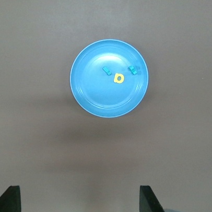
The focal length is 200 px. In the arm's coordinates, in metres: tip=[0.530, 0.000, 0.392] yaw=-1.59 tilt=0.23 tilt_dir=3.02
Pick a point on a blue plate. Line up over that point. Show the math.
Blue plate: at (95, 95)
Where the gripper would land: (92, 90)
Gap right in the picture ≈ 0.006 m
Gap up in the picture ≈ -0.013 m
Picture right, in the arm's axes = (cos(yaw), sin(yaw)) = (cos(-1.59), sin(-1.59)) = (-0.019, -1.000)
Picture up, in the arm's axes = (-sin(yaw), cos(yaw)) = (1.000, -0.019)
Move = gap right × picture right + gap up × picture up = 0.006 × (-0.019, -1.000) + (-0.013) × (1.000, -0.019) = (-0.013, -0.006) m
Goal = tip + move = (0.530, 0.000) + (-0.013, -0.006) = (0.517, -0.006) m
Length of the move = √((-0.013)² + (-0.006)²) = 0.014 m
Lined up to begin with (within 0.02 m)? 0.014 < 0.02, so yes
